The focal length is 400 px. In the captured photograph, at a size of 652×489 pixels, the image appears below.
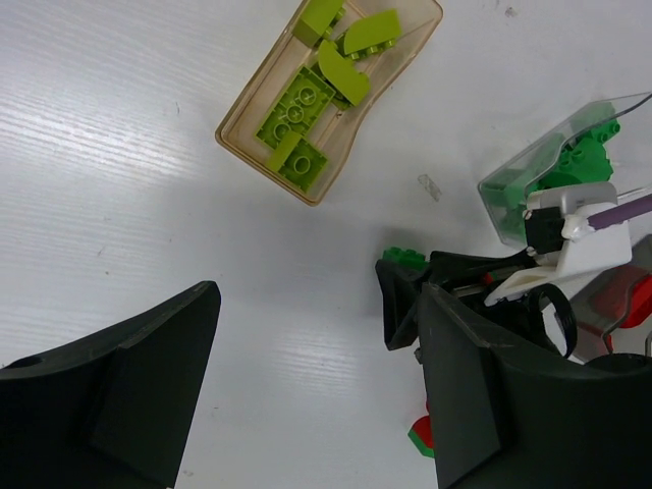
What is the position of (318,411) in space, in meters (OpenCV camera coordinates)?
(-0.007, 0.156, 0.381)

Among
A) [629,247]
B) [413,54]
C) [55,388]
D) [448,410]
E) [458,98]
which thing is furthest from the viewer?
[458,98]

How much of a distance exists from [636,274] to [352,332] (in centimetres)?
32.2

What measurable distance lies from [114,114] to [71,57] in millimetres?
43

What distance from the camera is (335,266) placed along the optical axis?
1.162ft

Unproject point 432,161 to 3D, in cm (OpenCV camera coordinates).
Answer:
(9.6, -7.8, 35.9)

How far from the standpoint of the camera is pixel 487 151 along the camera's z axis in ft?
1.225

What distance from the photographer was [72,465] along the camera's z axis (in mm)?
72

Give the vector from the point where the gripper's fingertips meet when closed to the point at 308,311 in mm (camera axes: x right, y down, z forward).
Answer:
(-10, 39, 206)

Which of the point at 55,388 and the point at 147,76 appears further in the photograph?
the point at 147,76

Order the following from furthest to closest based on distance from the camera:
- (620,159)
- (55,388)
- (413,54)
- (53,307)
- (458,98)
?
(620,159) > (458,98) > (53,307) > (413,54) > (55,388)

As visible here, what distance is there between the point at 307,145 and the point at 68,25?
0.175 m

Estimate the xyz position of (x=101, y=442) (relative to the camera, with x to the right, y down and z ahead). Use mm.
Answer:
(-43, 37, 76)

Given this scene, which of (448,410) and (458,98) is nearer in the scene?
(448,410)

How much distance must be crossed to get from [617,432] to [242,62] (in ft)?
1.026

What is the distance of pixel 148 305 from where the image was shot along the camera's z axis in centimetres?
31.5

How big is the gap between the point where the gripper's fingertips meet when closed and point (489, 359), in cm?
8.1

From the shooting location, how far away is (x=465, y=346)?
0.089 metres

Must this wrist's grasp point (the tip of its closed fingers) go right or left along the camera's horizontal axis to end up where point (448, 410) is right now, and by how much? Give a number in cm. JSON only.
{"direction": "right", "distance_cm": 3.8}

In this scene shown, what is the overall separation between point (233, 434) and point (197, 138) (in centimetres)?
25.9

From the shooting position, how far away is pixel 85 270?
0.296m

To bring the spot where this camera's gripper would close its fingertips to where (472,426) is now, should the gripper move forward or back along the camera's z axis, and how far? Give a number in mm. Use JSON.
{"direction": "back", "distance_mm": 65}

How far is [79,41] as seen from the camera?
0.871ft

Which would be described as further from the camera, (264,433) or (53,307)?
(264,433)

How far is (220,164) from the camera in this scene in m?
0.308

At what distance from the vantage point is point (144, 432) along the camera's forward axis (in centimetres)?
9.2

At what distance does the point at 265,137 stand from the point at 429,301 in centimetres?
21.1
